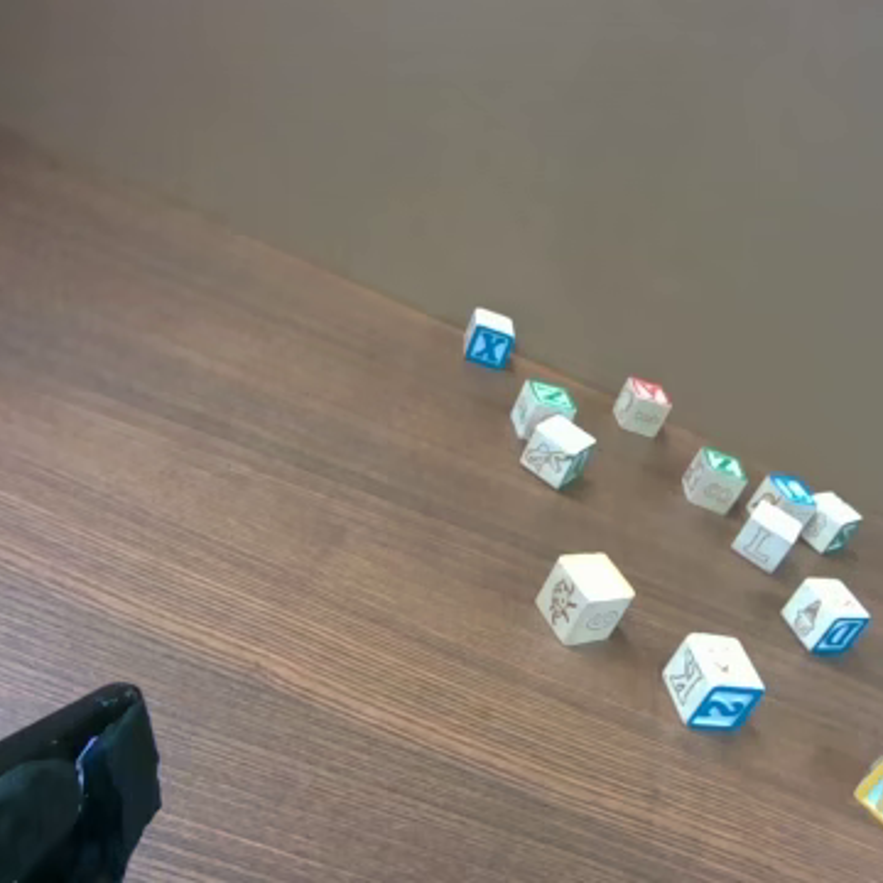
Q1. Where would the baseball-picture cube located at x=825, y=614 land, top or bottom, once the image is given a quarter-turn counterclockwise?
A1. top

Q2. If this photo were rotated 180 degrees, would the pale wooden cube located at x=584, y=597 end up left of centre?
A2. yes

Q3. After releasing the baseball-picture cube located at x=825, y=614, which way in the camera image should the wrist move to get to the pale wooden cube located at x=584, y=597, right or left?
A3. left

